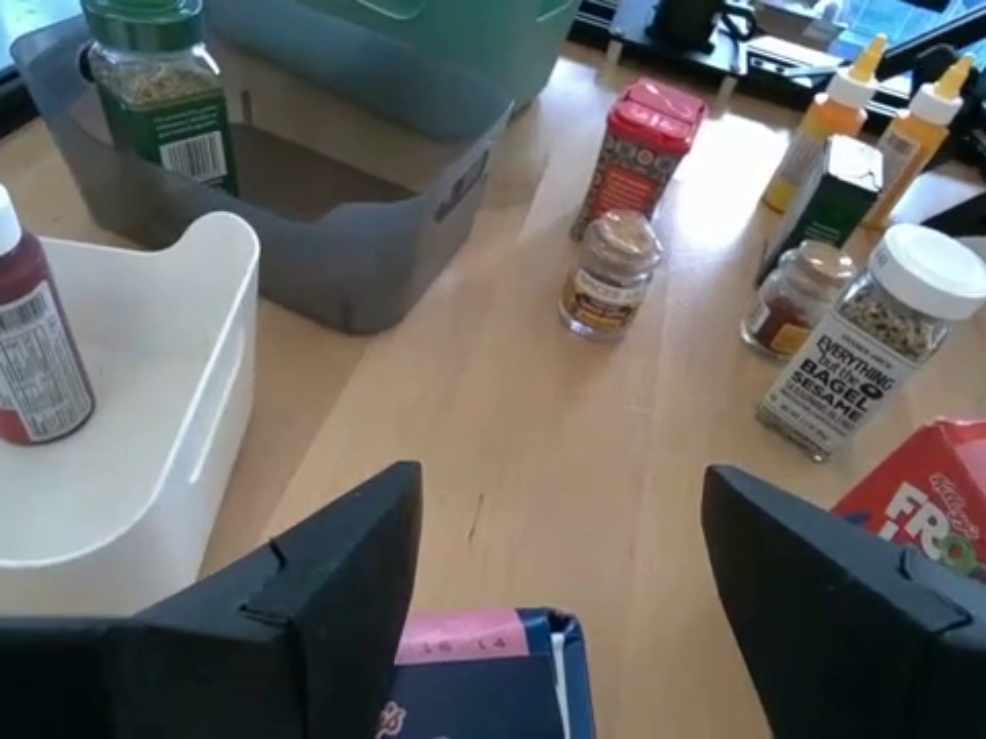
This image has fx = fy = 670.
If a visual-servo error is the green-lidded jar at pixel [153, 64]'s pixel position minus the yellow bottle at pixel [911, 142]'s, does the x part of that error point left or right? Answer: left
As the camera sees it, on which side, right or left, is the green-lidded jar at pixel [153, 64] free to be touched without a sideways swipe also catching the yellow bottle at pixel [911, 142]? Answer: left
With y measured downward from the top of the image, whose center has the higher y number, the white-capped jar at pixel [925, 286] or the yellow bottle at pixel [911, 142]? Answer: the white-capped jar
